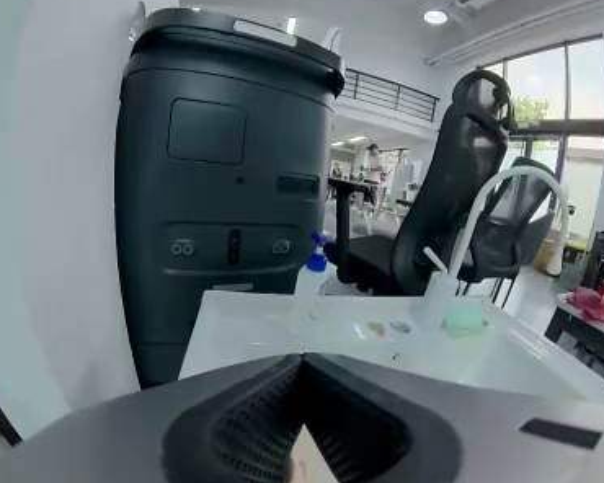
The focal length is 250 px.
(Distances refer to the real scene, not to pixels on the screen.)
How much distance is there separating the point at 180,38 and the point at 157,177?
27.8cm

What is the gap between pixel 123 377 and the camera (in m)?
0.429

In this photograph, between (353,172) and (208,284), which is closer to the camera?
(208,284)

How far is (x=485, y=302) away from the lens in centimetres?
54.0

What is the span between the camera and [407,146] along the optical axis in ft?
19.544

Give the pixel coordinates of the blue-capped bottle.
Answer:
(315, 263)

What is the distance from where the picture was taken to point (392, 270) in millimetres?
758

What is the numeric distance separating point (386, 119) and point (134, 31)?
19.946ft

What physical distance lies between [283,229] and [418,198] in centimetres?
43.5

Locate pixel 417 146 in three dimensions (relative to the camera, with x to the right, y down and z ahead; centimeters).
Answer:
(302.4, -250.3, 587.7)

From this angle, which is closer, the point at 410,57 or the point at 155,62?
the point at 155,62

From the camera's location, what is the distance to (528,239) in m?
1.169

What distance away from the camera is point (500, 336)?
1.449 ft

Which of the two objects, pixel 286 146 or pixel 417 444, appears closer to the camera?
pixel 417 444

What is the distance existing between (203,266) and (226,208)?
141 millimetres

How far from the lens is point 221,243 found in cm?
53.1

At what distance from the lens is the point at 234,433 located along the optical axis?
6.6 centimetres

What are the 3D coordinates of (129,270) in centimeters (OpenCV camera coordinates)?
(-37.2, 6.3, 46.8)
